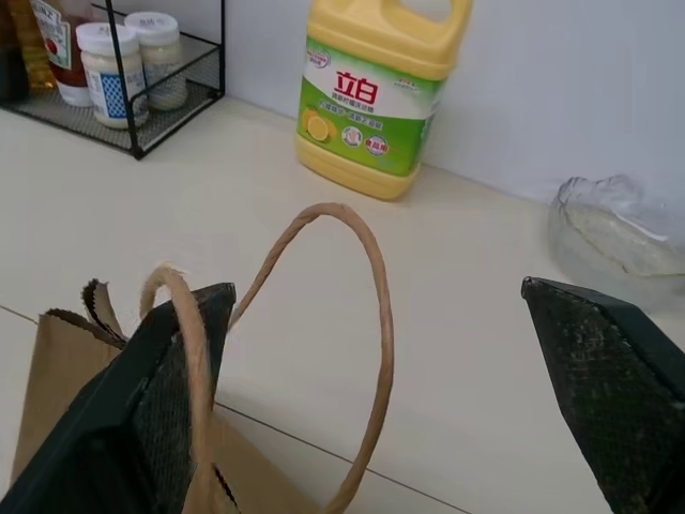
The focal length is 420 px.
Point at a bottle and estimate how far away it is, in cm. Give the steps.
Pixel: (379, 61)
Edge pixels: (305, 63), (437, 103)
Span in the image = sqrt((437 - 305)**2 + (103 - 63)**2) = 138 px
Actual span ~ 14.0 cm
Depth = focal length * actual span / span in the image = 420 * 14.0 / 138 = 42.6 cm
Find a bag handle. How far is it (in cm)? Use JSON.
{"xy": [198, 402], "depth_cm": 7.3}
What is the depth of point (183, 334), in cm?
7.1
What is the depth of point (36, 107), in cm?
49.7
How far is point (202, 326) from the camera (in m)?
0.074
